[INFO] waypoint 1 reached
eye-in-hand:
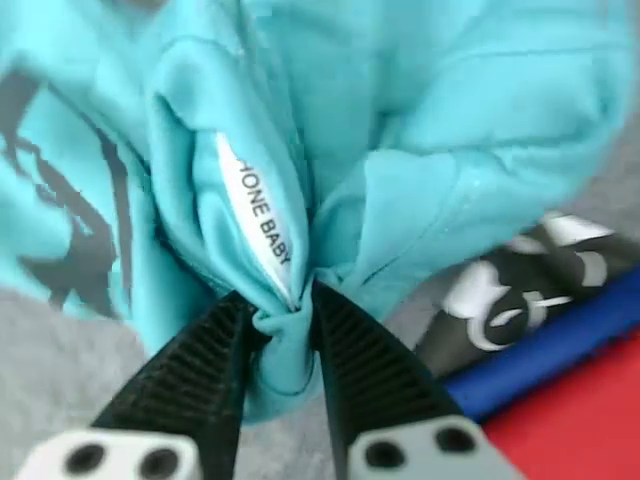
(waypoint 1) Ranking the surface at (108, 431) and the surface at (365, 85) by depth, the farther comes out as the surface at (365, 85).
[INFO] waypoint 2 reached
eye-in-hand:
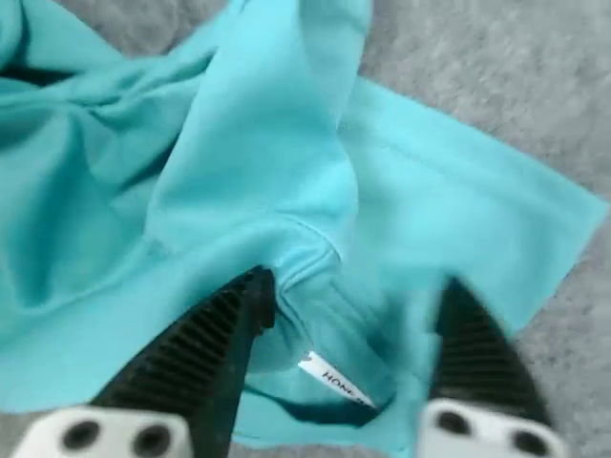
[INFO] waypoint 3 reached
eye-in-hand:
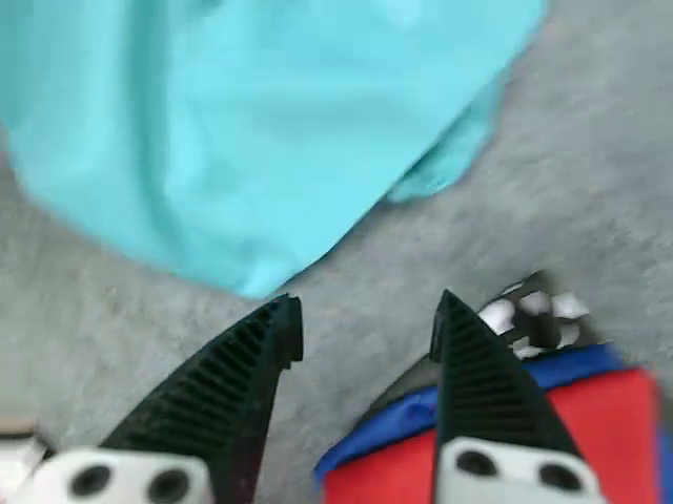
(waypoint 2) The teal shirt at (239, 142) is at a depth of 0.132 m.
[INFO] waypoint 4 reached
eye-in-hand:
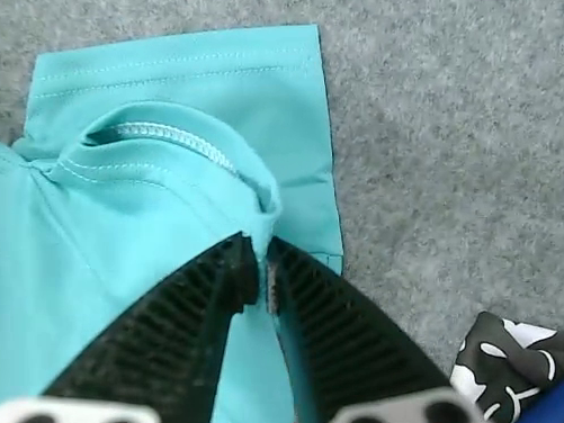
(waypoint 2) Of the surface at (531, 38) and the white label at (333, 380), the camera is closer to the surface at (531, 38).
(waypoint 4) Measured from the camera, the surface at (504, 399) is 0.230 m away.
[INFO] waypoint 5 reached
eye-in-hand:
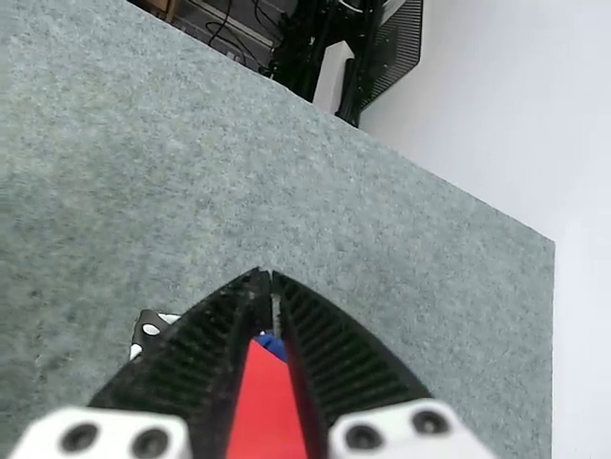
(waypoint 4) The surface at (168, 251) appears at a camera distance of 0.177 m.
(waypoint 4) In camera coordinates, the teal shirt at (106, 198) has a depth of 0.188 m.
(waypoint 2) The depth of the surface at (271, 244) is 0.145 m.
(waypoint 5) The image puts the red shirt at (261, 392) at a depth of 0.280 m.
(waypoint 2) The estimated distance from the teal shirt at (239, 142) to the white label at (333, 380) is 0.097 m.
